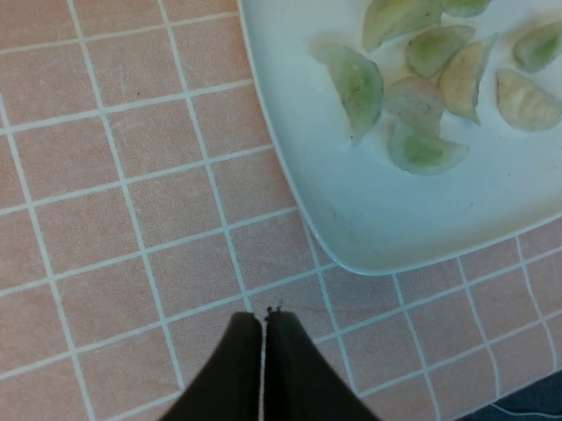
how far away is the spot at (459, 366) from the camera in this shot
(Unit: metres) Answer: 0.346 m
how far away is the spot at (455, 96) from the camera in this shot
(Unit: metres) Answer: 0.335 m
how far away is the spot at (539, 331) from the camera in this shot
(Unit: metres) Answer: 0.371 m
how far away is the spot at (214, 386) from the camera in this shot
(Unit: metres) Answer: 0.083 m
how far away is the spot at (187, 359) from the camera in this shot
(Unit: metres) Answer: 0.288 m
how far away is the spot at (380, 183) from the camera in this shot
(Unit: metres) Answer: 0.331 m
